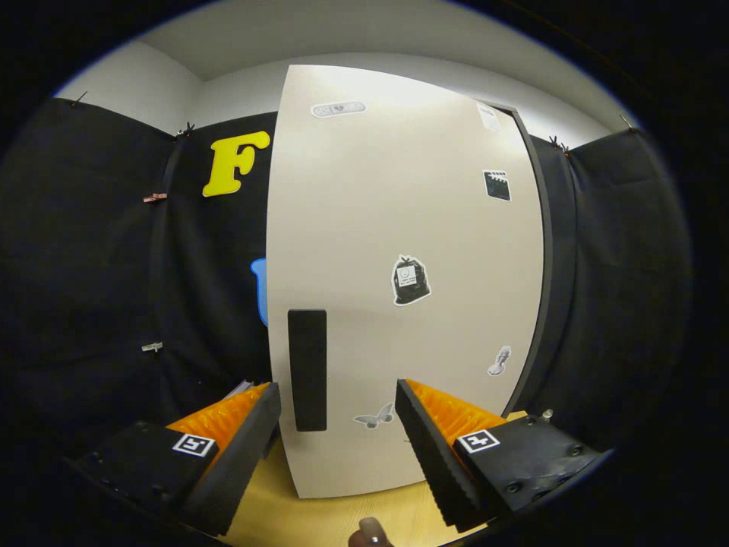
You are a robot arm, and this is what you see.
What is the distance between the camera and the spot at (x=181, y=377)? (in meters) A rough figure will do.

0.73

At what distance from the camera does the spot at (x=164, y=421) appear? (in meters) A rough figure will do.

0.60

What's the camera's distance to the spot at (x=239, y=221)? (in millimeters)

764

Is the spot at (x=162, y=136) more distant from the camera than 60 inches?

no

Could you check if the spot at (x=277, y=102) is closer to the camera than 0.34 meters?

no

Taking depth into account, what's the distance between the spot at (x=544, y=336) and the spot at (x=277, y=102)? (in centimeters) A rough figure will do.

156

